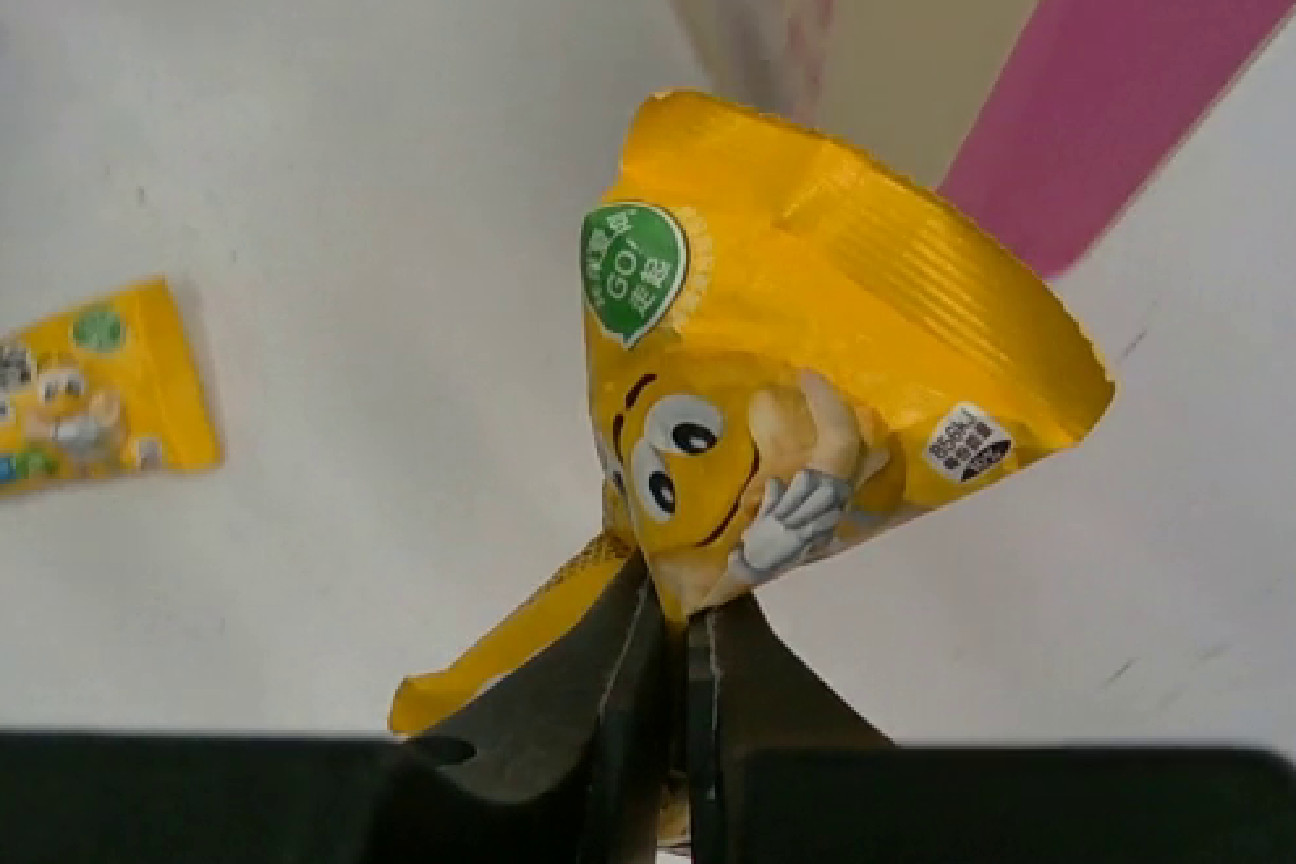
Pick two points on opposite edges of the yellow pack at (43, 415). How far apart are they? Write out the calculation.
Real size: about 5.1 cm
Edge pixels: (30, 329), (54, 481)
Size in pixels = sqrt((54 - 30)^2 + (481 - 329)^2) = 154 px
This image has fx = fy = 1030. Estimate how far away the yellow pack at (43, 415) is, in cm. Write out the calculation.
Depth = focal length * real size / size in pixels = 1030 * 5.1 / 154 = 34.1 cm
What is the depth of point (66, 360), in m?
0.34
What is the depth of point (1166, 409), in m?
0.42
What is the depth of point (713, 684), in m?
0.09
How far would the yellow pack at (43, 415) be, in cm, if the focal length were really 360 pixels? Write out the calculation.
Depth = focal length * real size / size in pixels = 360 * 5.1 / 154 = 11.9 cm
